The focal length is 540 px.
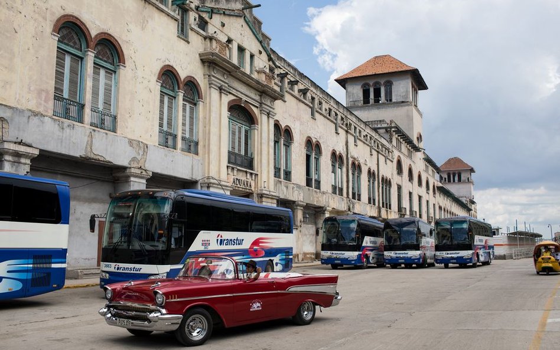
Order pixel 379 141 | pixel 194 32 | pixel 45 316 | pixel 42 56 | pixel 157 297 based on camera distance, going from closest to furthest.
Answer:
1. pixel 157 297
2. pixel 45 316
3. pixel 42 56
4. pixel 194 32
5. pixel 379 141

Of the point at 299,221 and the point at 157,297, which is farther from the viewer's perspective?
the point at 299,221

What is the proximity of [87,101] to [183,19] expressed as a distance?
8.33 meters

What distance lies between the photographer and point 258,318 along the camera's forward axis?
961 centimetres

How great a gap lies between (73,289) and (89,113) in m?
6.69

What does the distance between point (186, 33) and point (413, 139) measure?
5120 cm

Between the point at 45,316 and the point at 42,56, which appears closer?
the point at 45,316

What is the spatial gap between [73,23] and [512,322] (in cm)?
1749

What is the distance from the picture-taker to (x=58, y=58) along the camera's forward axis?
762 inches

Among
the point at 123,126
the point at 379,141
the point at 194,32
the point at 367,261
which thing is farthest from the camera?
the point at 379,141

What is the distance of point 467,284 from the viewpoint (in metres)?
20.2

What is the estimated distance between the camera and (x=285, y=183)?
3594 centimetres

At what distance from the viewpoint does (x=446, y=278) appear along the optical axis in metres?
23.3

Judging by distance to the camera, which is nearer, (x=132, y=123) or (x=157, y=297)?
(x=157, y=297)

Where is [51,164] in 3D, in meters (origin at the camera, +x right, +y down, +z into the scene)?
(-8.35, -0.37, 19.64)

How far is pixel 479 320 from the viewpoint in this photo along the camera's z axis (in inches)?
431

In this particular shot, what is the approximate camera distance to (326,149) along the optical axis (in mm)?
44062

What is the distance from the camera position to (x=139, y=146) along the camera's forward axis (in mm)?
22438

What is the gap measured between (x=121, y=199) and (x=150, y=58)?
33.7ft

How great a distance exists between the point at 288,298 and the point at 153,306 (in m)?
2.88

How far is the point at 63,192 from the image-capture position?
1395cm

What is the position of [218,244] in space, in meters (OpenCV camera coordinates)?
(-1.96, 2.22, 17.27)

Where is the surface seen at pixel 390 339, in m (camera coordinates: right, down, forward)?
(1.82, 2.73, 8.91)
